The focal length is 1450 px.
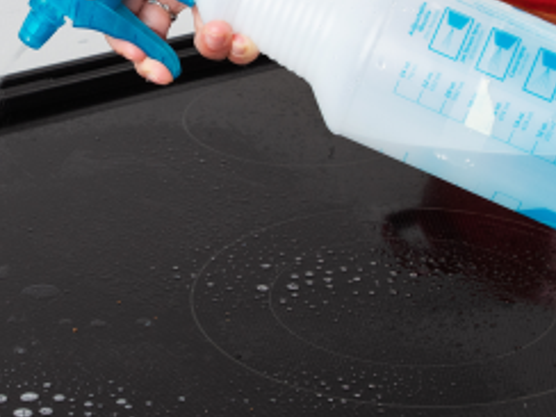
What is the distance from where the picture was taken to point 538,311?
3.22 ft

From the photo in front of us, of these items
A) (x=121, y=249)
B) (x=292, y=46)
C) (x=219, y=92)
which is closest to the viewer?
(x=292, y=46)

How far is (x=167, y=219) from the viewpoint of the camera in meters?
1.06

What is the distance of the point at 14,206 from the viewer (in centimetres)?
107

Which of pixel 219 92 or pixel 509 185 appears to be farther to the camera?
pixel 219 92

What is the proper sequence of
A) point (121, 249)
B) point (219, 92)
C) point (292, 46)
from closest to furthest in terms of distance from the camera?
point (292, 46) → point (121, 249) → point (219, 92)

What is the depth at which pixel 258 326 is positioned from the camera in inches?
36.7

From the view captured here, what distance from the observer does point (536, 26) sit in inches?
33.5

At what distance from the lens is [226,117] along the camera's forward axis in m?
1.24

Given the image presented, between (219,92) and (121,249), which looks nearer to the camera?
(121,249)

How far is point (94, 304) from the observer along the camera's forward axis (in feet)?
3.09

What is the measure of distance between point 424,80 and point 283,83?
0.46 meters

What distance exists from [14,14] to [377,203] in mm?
512

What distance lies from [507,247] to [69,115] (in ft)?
1.27

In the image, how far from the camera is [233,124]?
122 centimetres

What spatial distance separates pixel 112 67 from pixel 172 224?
0.25m

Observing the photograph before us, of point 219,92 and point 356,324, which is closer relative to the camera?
point 356,324

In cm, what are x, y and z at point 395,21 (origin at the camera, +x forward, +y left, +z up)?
(84, -6, 10)

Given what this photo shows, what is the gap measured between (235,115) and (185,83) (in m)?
0.07

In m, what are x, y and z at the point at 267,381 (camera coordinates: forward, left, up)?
(0.87, 0.01, -0.10)

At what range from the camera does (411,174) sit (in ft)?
3.78

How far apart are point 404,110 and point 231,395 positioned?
0.19m

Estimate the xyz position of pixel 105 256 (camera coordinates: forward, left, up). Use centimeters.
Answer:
(101, 12, -3)
